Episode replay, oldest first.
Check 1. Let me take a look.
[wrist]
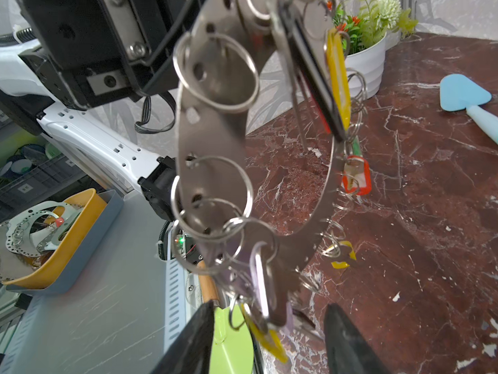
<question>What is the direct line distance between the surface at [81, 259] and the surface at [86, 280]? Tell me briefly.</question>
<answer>Close to 5.6cm.</answer>
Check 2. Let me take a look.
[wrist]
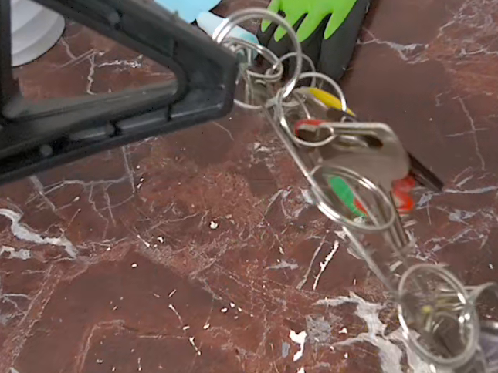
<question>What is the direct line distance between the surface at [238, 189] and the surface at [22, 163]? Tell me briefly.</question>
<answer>27.7cm or so.</answer>
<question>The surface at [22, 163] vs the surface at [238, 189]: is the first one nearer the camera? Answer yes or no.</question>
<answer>yes</answer>
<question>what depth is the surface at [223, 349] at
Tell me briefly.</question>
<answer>I'd say 33.1cm.</answer>
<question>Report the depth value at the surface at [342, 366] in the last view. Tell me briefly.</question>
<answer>The surface at [342, 366] in the last view sits about 30.1cm away.</answer>
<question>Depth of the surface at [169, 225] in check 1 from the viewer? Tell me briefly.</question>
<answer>About 54.7cm.</answer>
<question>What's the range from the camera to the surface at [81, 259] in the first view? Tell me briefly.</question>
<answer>57.8cm or so.</answer>
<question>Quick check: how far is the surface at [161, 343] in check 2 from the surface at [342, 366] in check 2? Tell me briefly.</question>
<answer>Just about 12.0cm.</answer>
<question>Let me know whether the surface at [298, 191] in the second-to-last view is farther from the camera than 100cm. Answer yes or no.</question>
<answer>no</answer>
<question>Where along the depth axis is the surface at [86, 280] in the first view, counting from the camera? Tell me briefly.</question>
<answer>The depth is 55.0cm.</answer>
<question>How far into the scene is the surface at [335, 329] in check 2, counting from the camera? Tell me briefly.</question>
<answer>I'd say 31.5cm.</answer>
